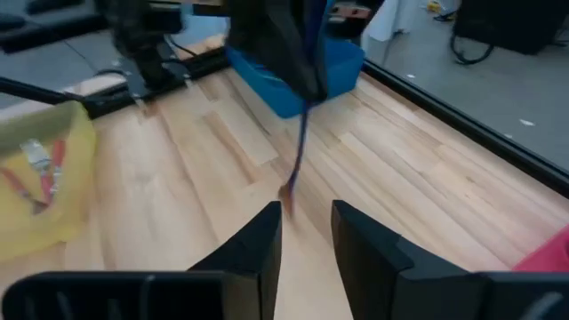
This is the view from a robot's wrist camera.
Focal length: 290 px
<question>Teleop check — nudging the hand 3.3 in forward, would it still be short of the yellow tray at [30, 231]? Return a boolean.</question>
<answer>True</answer>
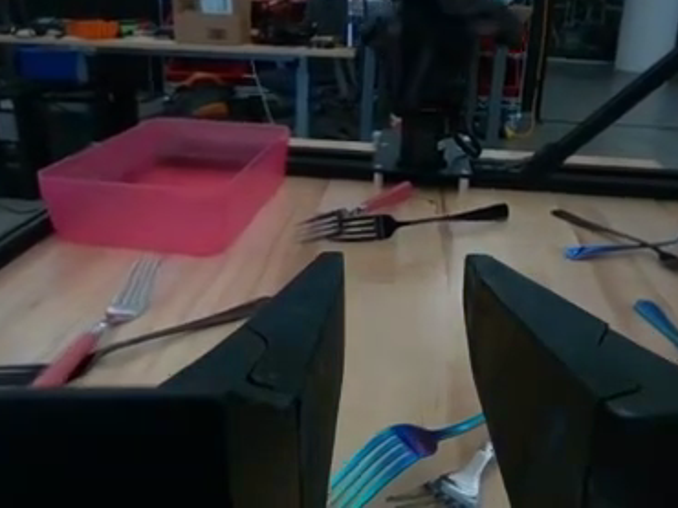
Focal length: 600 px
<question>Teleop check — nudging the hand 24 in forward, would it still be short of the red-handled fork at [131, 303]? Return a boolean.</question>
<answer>False</answer>
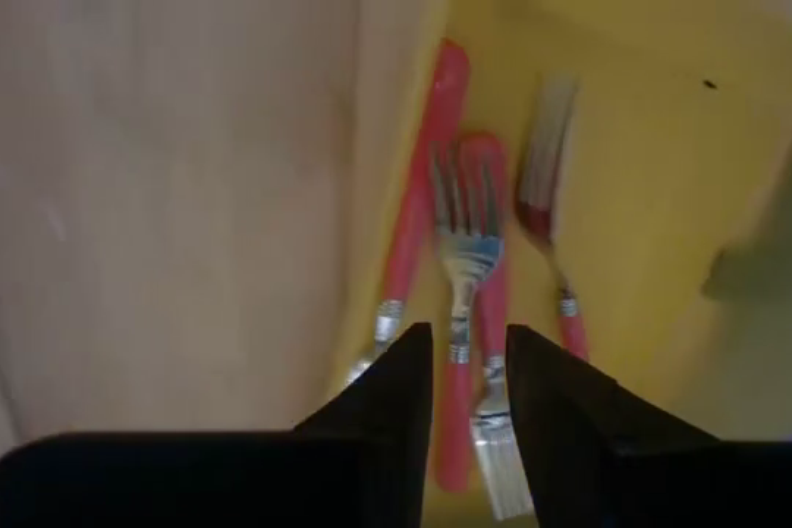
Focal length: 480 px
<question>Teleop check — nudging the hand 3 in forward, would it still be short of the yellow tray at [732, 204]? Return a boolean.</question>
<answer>True</answer>
